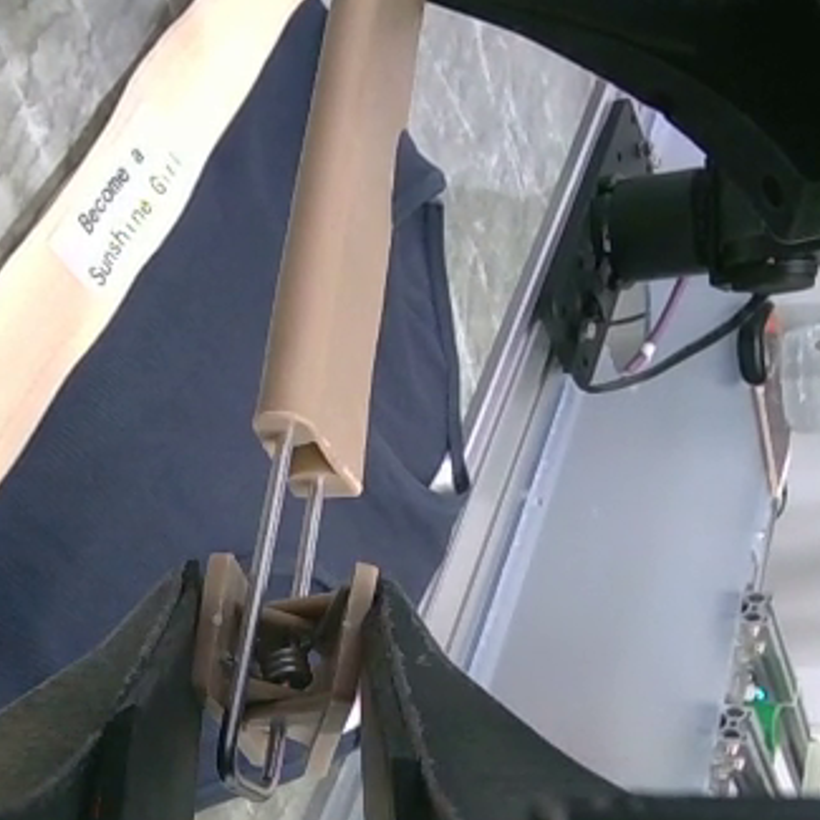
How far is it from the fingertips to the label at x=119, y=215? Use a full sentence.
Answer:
The label at x=119, y=215 is located 18.4 cm from the end effector's fingertips.
